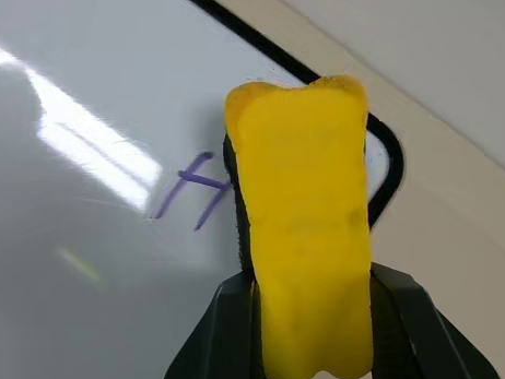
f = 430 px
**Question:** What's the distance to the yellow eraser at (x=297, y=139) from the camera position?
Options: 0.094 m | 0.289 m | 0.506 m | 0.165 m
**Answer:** 0.094 m

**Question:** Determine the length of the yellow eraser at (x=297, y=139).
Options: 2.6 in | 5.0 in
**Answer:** 2.6 in

